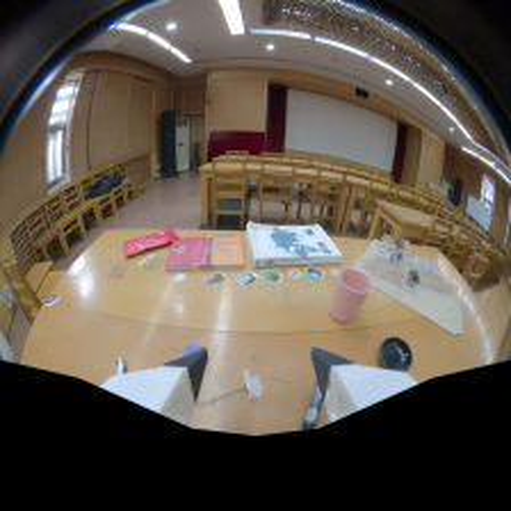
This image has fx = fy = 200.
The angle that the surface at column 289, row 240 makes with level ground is 1°.
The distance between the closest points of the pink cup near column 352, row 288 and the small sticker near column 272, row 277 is 0.148 meters.
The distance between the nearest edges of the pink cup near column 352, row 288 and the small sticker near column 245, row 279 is 0.200 meters.
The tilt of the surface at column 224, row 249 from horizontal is 1°.
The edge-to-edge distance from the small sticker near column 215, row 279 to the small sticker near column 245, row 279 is 0.029 meters.
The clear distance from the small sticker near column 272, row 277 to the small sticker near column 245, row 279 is 0.013 meters.
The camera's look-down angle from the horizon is 34°.
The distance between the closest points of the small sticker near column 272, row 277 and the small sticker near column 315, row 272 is 0.070 meters.
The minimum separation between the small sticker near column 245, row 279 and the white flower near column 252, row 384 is 0.239 meters.
